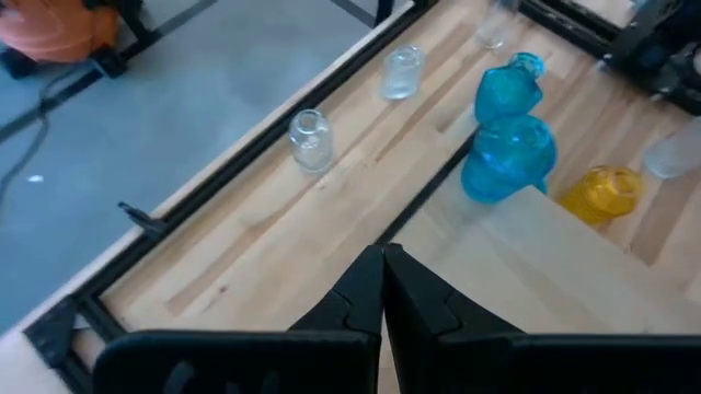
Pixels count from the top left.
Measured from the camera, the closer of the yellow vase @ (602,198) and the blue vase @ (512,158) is the blue vase.
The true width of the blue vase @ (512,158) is 8.2 cm.
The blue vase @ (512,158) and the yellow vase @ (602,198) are 23.6 cm apart.
